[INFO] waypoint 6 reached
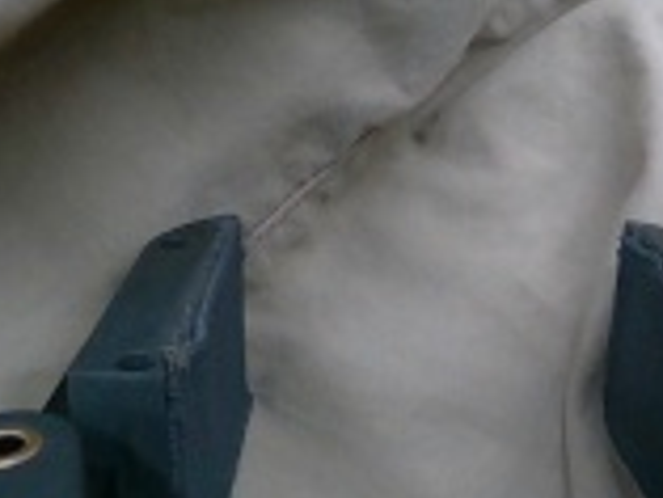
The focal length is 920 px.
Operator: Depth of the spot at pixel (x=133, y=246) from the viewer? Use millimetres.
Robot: 127 millimetres
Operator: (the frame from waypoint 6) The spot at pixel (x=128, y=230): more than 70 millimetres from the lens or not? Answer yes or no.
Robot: Yes
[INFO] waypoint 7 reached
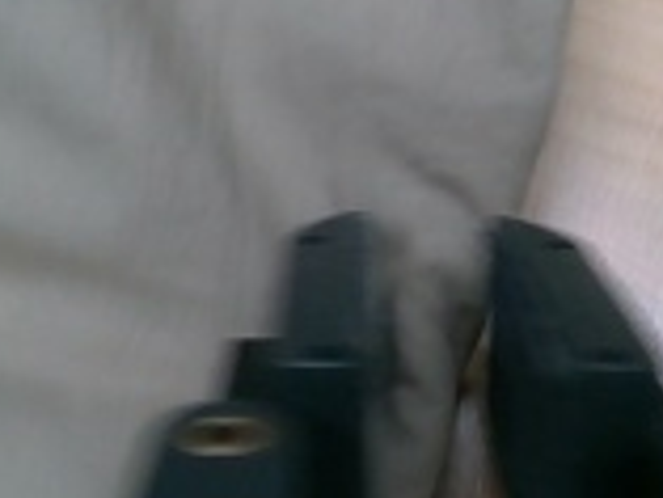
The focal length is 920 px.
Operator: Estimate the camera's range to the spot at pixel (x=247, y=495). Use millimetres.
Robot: 64 millimetres
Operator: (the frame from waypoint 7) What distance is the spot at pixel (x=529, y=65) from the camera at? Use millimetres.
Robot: 117 millimetres
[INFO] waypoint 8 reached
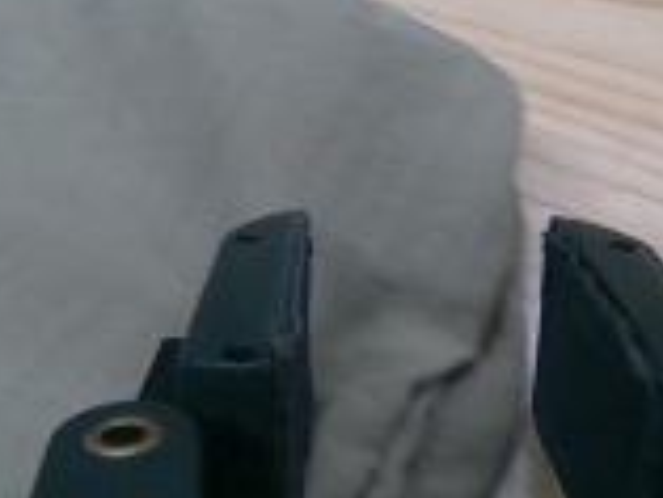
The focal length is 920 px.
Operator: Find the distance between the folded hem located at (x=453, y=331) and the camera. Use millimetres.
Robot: 101 millimetres
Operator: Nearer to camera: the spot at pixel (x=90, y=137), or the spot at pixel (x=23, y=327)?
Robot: The spot at pixel (x=23, y=327)
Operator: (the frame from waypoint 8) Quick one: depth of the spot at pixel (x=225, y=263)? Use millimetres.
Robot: 89 millimetres
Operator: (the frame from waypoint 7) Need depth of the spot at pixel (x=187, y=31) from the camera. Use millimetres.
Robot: 126 millimetres
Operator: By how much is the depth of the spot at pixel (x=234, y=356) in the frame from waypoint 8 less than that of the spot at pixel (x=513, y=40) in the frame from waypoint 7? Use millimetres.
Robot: 43 millimetres
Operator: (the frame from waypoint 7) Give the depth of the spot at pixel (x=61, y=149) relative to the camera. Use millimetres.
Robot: 118 millimetres
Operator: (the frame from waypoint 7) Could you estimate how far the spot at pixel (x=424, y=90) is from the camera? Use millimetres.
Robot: 115 millimetres
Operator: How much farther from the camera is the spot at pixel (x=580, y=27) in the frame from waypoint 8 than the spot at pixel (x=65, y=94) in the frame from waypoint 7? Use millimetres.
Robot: 24 millimetres
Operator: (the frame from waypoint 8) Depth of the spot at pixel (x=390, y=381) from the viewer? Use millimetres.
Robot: 98 millimetres
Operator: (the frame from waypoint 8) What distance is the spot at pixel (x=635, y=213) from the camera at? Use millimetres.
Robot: 128 millimetres
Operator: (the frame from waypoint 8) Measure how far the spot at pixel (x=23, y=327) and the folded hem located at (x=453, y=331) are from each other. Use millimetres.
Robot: 53 millimetres
